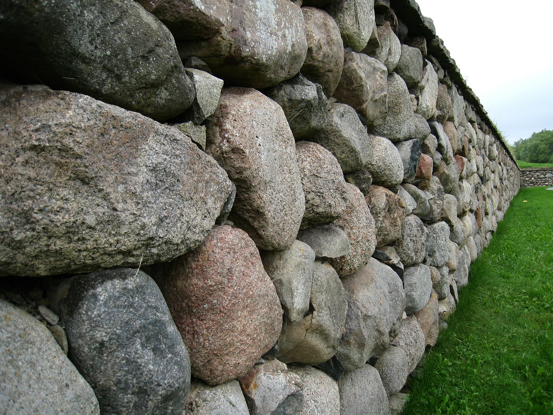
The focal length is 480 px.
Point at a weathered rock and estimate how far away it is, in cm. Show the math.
Location: (259, 166)
Edges: (236, 88), (282, 248)
Size in the image = √((282 - 236)² + (248 - 88)²) = 166 px
True size ≈ 47.2 cm
Distance from the camera = focal length × true size / size in the image = 480 × 47.2 / 166 = 136.5 cm
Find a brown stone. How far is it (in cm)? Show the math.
Location: (222, 304)
Edges: (211, 230), (233, 378)
Size in the image = √((233 - 211)² + (378 - 230)²) = 150 px
True size ≈ 38.1 cm
Distance from the camera = focal length × true size / size in the image = 480 × 38.1 / 150 = 121.9 cm
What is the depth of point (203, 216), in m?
1.184
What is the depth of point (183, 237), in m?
1.131
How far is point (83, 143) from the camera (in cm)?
97.3
